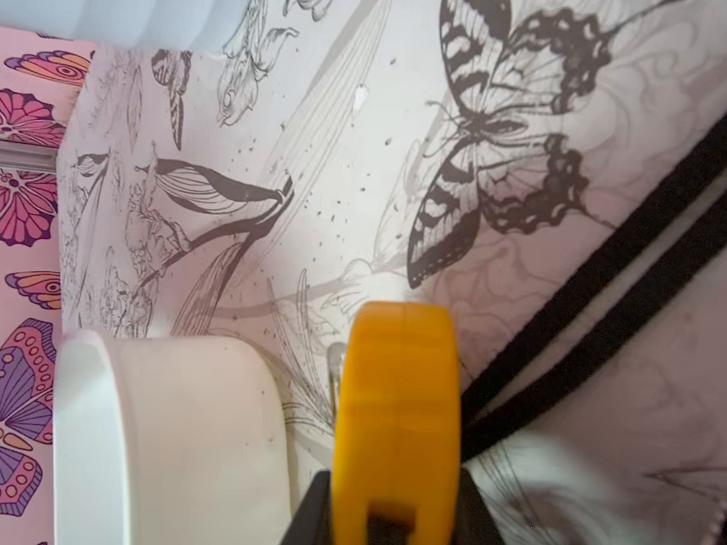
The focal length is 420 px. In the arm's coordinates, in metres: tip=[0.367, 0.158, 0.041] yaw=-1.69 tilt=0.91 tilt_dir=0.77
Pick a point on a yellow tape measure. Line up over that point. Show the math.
Yellow tape measure: at (398, 394)
Where the gripper would land: (471, 454)
Offset right in the image ≈ 0.012 m (measured parallel to the ground, though from here the point appears left of the landing spot)
Offset up in the image ≈ 0.025 m
Image right, in the arm's axes = (cos(yaw), sin(yaw)) = (cos(-1.69), sin(-1.69)) = (-0.119, -0.993)
Image up, in the arm's axes = (-sin(yaw), cos(yaw)) = (0.993, -0.119)
Move = offset right * image right + offset up * image up = 0.012 * (-0.119, -0.993) + 0.025 * (0.993, -0.119) = (0.023, -0.015) m
Target = tip + move = (0.367, 0.158) + (0.023, -0.015) = (0.390, 0.143) m
Distance to move = sqrt(0.023^2 + (-0.015)^2) = 0.027 m
Lined up before moving (within 0.02 m)? 0.027 >= 0.02, so no
